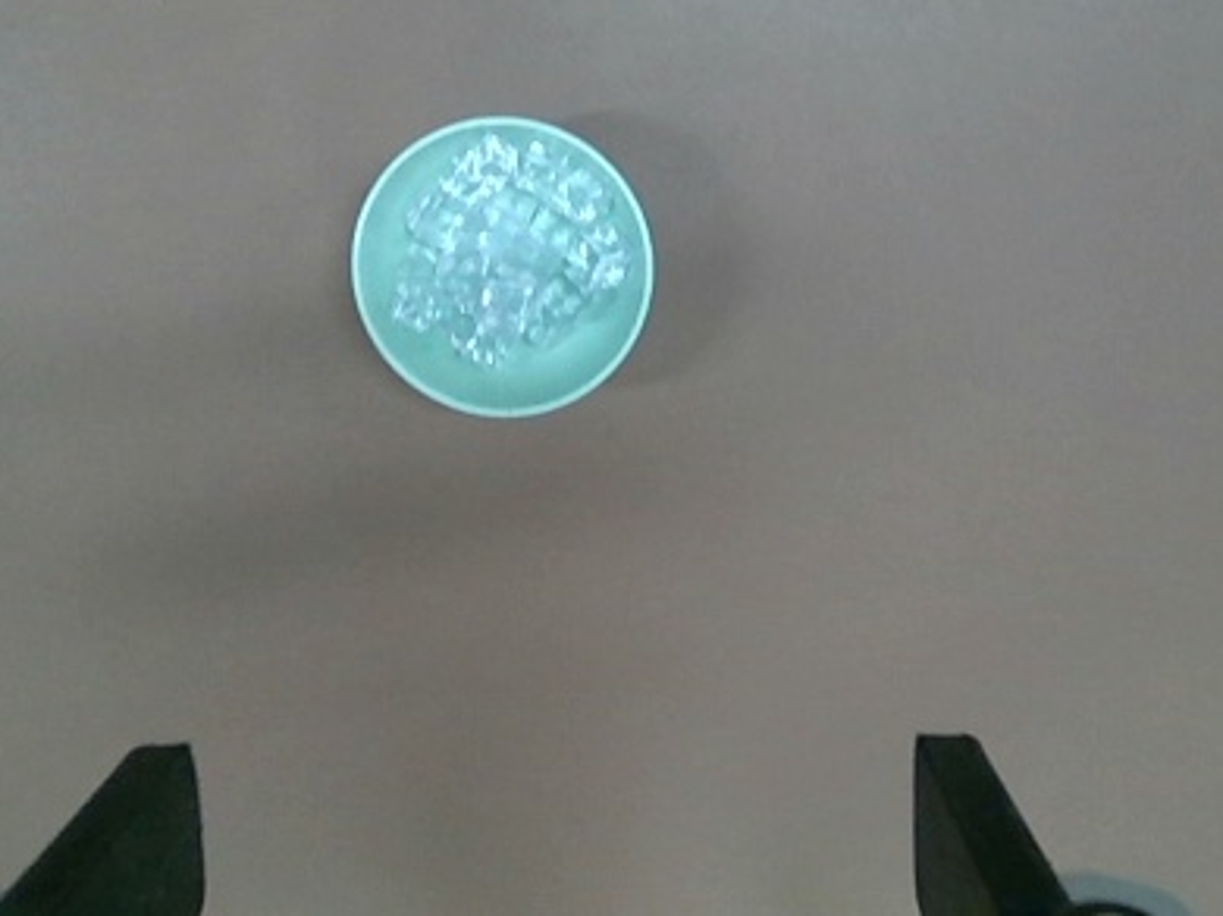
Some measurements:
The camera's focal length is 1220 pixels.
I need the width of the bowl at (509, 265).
135 mm
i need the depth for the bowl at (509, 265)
560 mm
